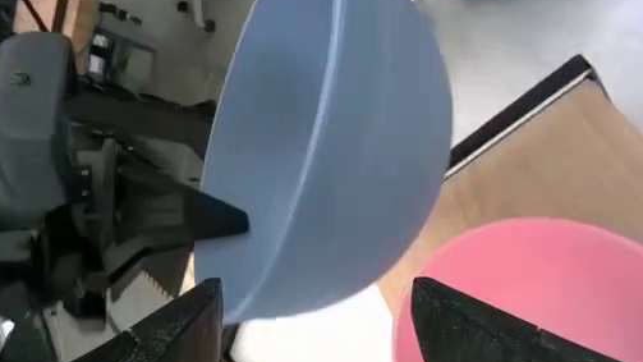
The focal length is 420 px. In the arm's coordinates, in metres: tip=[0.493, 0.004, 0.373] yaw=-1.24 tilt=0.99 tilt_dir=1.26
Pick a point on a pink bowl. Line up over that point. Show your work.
Pink bowl: at (573, 278)
Spot straight below the gripper: (575, 298)
Offset right in the picture ≈ 0.004 m
Offset up in the picture ≈ 0.010 m
Picture right, in the arm's axes = (cos(yaw), sin(yaw)) = (cos(-1.24), sin(-1.24)) = (0.325, -0.946)
Picture up, in the arm's axes = (-sin(yaw), cos(yaw)) = (0.946, 0.325)
Move = offset right × picture right + offset up × picture up = 0.004 × (0.325, -0.946) + 0.010 × (0.946, 0.325) = (0.011, -0.001) m
Target = tip + move = (0.493, 0.004) + (0.011, -0.001) = (0.504, 0.003) m
Length of the move = √(0.011² + (-0.001)²) = 0.011 m
Lined up to begin with (within 0.02 m)? 0.011 < 0.02, so yes
